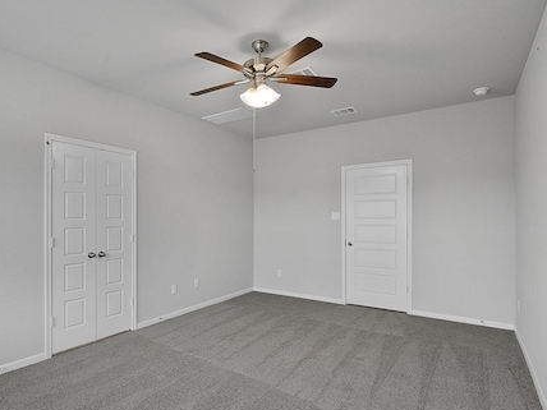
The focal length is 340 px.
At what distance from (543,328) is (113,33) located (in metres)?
4.06

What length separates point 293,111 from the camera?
496 centimetres

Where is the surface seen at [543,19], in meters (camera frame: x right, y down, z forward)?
(1.91, -1.32, 2.93)

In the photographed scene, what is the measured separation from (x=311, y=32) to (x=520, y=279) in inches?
133

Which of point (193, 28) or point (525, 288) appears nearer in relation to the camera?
point (193, 28)

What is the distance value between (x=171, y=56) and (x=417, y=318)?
4.48 m

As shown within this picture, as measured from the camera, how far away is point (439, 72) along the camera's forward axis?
3.91 meters

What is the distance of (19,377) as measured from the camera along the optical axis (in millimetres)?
2582

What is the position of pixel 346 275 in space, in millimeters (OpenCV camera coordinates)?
(1112, 1134, 5582)

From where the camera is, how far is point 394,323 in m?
4.64

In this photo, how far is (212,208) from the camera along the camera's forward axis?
213 inches

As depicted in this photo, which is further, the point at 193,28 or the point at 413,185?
the point at 413,185

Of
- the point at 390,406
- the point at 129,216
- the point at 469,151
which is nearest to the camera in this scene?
the point at 390,406

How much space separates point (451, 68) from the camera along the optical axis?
151 inches

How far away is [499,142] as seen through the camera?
482 centimetres

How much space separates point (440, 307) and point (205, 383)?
142 inches

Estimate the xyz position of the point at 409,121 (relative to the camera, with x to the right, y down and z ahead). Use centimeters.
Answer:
(186, -115, 531)

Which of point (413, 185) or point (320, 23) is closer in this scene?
point (320, 23)

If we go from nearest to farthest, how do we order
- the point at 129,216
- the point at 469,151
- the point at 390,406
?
the point at 390,406
the point at 129,216
the point at 469,151

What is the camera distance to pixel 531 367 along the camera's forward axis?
3.29 meters

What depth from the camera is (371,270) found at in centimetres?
542

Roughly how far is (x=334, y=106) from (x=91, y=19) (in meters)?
3.14

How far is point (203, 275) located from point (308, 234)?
1932mm
